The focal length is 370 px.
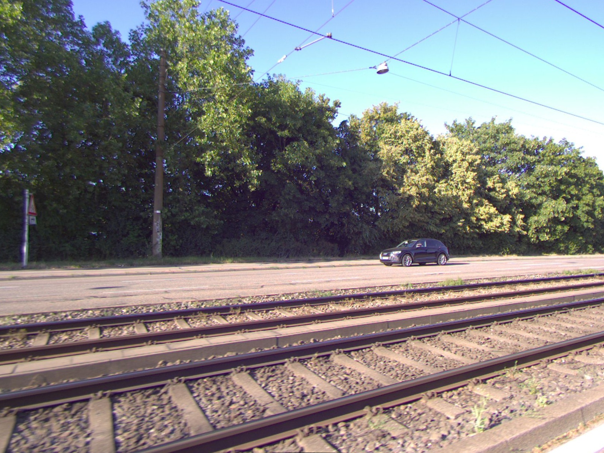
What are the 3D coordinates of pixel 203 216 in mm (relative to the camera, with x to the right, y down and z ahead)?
(-5984, -552, 22640)

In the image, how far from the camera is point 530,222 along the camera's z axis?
1401 inches

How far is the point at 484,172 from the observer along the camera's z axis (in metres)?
37.5

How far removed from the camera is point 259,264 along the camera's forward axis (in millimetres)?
19775

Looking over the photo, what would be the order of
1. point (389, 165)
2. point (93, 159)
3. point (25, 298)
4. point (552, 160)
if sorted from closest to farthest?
point (25, 298) → point (93, 159) → point (389, 165) → point (552, 160)

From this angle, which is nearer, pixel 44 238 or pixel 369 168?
pixel 44 238

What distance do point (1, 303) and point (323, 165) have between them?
63.4ft

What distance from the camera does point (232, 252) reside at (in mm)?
23705

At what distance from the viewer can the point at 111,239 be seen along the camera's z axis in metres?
21.9

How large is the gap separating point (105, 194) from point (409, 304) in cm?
2223

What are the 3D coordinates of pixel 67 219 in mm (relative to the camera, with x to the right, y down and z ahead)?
(-12726, -338, 20368)

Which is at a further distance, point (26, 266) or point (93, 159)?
point (93, 159)

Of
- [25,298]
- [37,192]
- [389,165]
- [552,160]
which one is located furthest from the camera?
[552,160]

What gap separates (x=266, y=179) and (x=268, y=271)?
8608mm

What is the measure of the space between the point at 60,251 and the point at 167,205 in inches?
242

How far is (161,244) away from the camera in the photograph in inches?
899

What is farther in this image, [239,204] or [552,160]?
[552,160]

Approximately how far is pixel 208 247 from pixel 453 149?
23080 mm

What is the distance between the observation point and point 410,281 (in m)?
10.9

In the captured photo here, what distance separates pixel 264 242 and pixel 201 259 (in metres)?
4.64

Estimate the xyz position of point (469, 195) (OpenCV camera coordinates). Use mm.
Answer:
(14797, -2620, 32765)

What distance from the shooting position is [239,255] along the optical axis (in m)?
23.3

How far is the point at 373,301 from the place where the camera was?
8.48 metres
